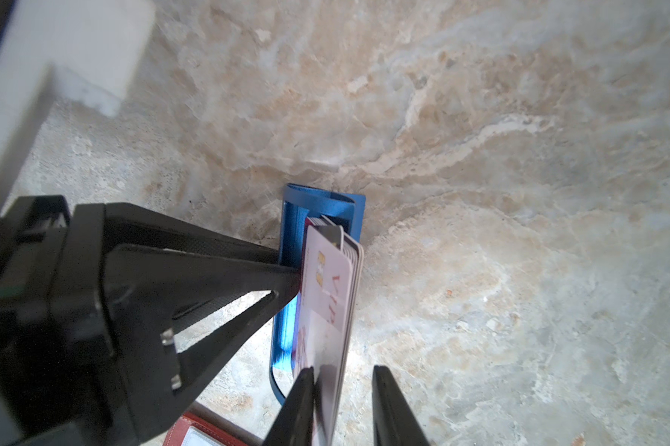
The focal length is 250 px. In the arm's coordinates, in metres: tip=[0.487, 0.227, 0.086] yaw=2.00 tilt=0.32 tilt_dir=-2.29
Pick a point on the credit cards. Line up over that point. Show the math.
Credit cards: at (326, 292)
Spot straight below the gripper: (340, 383)
Gap right in the image ≈ -0.006 m
Gap up in the image ≈ 0.032 m
Image right, in the arm's axes = (cos(yaw), sin(yaw)) = (cos(2.00), sin(2.00)) = (-0.416, 0.909)
Image up, in the arm's axes = (-sin(yaw), cos(yaw)) = (-0.909, -0.416)
Move = gap right × image right + gap up × image up = -0.006 × (-0.416, 0.909) + 0.032 × (-0.909, -0.416) = (-0.027, -0.019) m
Goal = tip + move = (0.487, 0.227) + (-0.027, -0.019) = (0.460, 0.208) m
Length of the move = √((-0.027)² + (-0.019)²) = 0.033 m
Lined up to begin with (within 0.02 m)? 0.033 ≥ 0.02, so no
